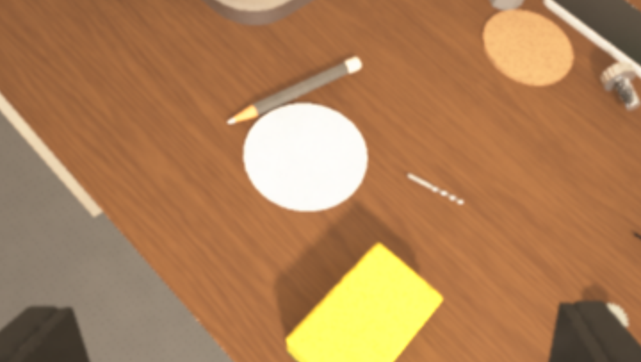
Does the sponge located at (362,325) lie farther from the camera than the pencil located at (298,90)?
No
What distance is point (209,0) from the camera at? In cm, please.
About 44.4 cm
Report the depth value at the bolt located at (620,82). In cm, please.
About 42.0 cm
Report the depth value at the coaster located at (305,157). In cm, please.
About 37.9 cm
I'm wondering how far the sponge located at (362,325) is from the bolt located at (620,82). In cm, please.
About 33.2 cm
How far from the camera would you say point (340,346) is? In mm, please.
About 280 mm
